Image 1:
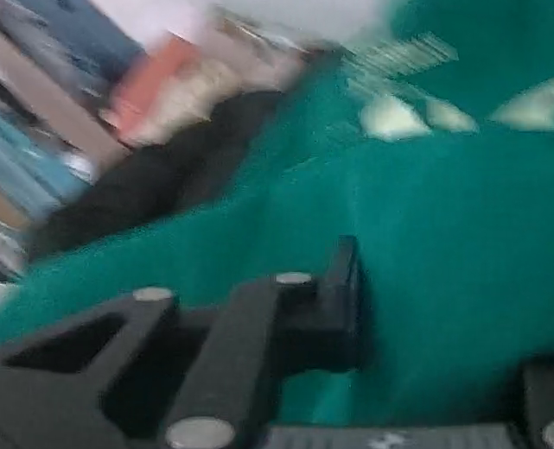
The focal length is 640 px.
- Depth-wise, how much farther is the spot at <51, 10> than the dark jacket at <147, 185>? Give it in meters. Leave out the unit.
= 0.94
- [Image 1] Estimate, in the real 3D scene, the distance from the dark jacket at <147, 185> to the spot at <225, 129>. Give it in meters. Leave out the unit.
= 0.14
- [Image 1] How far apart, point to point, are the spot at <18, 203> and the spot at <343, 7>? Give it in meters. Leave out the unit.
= 1.10
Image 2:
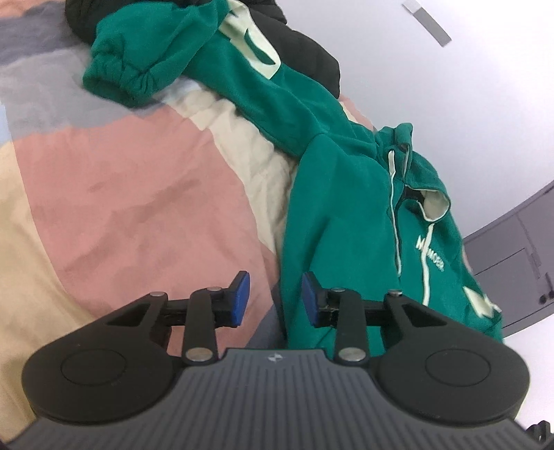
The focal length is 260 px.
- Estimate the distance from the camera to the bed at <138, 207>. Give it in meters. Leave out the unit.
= 0.18
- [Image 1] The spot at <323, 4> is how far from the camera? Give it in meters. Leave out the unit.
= 1.88
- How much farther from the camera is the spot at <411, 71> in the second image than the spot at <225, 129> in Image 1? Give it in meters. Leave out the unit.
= 0.19
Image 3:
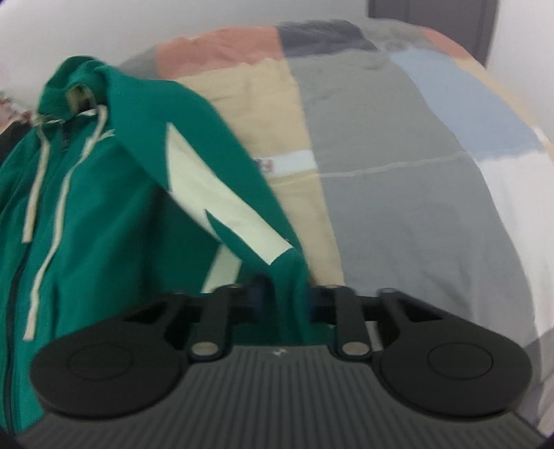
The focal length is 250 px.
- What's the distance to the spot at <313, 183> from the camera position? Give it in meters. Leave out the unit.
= 0.23
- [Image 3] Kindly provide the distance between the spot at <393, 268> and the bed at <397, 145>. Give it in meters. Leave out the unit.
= 0.15
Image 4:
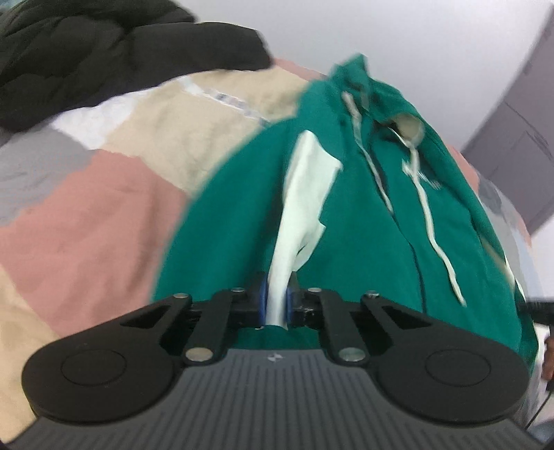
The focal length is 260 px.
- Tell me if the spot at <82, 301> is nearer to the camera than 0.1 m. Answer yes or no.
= no
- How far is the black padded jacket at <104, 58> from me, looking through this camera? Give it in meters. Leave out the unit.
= 0.25
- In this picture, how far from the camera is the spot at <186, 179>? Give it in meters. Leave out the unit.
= 0.26
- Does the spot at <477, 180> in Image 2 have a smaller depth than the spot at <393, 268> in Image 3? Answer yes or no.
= no
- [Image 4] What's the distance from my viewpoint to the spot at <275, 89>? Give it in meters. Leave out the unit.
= 0.42
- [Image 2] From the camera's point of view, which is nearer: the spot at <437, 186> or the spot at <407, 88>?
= spot at <437, 186>
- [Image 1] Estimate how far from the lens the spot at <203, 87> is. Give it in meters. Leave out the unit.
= 1.98
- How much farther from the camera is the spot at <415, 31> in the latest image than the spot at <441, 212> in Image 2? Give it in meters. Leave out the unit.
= 0.46
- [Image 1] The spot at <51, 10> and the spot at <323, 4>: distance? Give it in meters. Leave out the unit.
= 0.84
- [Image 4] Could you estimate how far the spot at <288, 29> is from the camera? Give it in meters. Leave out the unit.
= 1.14
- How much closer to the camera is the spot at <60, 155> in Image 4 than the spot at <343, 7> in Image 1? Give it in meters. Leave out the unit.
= 1.65
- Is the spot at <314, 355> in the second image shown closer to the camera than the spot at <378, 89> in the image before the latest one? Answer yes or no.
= yes
